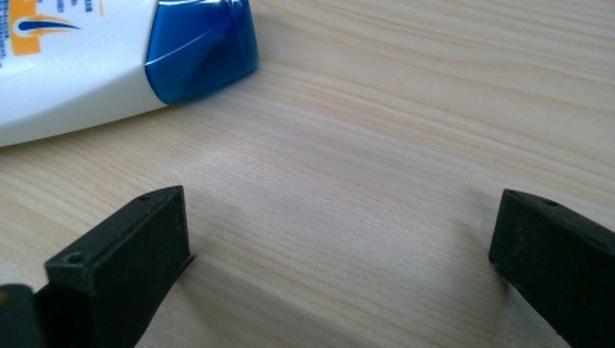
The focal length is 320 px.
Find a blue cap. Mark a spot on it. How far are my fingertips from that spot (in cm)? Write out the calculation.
Where the fingertips would meet: pixel (331, 198), depth: about 11.2 cm
Blue cap: pixel (202, 51), depth: about 10.4 cm
Ahead = object depth - fingertip depth = 10.4 - 11.2 = -0.8 cm
Right of the fingertips: about -4.3 cm
Down from the fingertips: about -4.9 cm
Straight-line distance = sqrt(ahead^2 + right^2 + down^2) = sqrt((-0.8)^2 + (-4.3)^2 + (-4.9)^2) = 6.6 cm
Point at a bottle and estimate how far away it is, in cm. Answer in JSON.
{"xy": [105, 60], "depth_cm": 9.4}
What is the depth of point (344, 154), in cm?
11.2
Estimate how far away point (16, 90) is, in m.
0.09
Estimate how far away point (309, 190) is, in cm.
10.6
